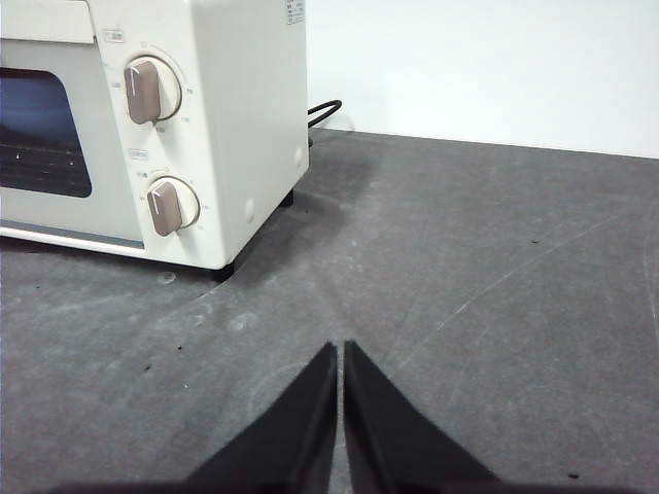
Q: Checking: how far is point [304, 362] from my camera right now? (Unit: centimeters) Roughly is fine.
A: 29 centimeters.
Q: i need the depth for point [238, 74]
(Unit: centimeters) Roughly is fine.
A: 31 centimeters.
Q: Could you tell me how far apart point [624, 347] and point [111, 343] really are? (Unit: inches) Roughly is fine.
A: 13 inches.
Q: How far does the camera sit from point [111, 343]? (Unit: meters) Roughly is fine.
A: 0.31 meters.
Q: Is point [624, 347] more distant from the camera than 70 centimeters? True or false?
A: False.
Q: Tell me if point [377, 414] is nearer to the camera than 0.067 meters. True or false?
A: False.
